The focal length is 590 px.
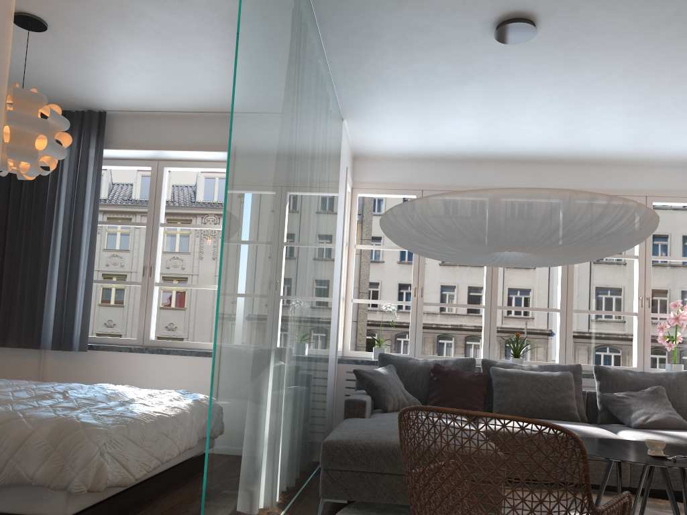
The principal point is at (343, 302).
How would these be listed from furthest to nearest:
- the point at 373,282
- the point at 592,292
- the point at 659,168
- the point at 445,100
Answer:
the point at 373,282
the point at 592,292
the point at 659,168
the point at 445,100

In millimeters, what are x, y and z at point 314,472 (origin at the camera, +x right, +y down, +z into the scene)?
(-210, 1224, 4261)

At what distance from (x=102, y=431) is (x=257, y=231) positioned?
1077mm

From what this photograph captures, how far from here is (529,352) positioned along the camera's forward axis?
56.3 m

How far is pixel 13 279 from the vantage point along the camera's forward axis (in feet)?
16.2

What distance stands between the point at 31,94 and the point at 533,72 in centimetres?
313

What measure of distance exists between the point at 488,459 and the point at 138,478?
1678 mm

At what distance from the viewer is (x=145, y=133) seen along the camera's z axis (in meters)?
5.08

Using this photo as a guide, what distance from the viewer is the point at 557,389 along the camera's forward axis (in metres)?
4.67

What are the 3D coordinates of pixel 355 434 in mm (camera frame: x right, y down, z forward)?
(69, 733, 3292)

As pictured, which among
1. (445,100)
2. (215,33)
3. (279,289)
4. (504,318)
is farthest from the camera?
(504,318)

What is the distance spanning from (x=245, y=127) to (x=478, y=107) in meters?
2.90

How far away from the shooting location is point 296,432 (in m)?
3.47

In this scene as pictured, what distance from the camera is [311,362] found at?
3884mm

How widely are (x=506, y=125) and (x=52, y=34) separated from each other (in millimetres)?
3373

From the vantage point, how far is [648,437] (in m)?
3.99

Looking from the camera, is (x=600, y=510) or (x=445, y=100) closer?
(x=600, y=510)

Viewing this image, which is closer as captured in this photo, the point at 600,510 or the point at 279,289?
the point at 600,510

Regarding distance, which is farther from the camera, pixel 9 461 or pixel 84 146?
pixel 84 146

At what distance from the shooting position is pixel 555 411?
15.0ft

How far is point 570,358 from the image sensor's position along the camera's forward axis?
5.47m

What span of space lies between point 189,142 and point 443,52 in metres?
2.34

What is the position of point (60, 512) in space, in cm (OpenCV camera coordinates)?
(-113, 84, 237)
